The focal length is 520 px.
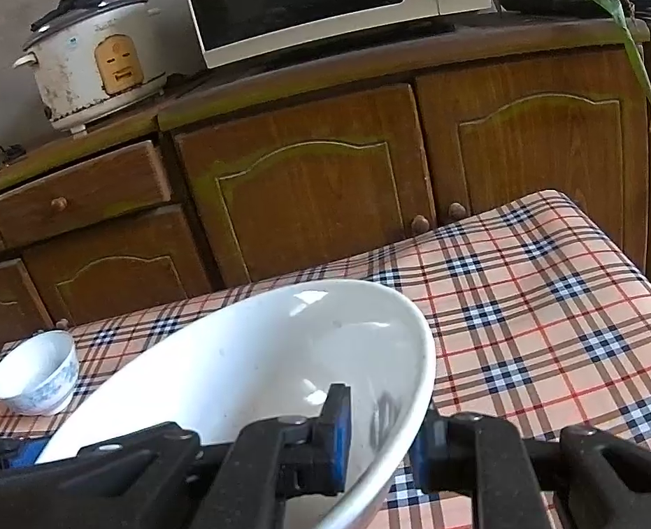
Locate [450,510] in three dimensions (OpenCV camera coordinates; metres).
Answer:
(0.090, 0.183, 0.350)

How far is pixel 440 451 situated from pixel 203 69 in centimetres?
121.4

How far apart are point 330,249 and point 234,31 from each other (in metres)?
0.385

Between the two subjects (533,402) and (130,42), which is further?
(130,42)

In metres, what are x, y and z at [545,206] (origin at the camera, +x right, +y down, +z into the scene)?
(0.309, -0.083, 0.690)

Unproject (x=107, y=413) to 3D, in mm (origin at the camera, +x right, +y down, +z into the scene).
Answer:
(-82, 55, 178)

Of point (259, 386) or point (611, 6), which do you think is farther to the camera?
point (611, 6)

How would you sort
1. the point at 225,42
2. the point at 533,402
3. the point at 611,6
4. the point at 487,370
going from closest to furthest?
the point at 533,402 → the point at 487,370 → the point at 611,6 → the point at 225,42

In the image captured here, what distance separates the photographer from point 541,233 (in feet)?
2.096

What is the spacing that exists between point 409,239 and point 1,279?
0.796m

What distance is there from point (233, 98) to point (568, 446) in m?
0.730

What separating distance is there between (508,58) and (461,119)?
11.6cm

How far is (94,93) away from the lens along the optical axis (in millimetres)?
884

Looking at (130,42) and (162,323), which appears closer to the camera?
(162,323)

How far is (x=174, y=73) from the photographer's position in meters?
1.159

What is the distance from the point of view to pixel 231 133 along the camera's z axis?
0.760 meters

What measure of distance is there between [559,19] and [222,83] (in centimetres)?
53.8

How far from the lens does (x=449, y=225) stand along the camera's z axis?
743 millimetres

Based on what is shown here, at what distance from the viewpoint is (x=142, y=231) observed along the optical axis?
853mm

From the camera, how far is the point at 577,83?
67.9 centimetres

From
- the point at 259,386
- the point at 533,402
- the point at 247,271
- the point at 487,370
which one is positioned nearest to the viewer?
the point at 259,386

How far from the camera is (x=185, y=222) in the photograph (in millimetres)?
843

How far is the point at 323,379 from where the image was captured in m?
0.177
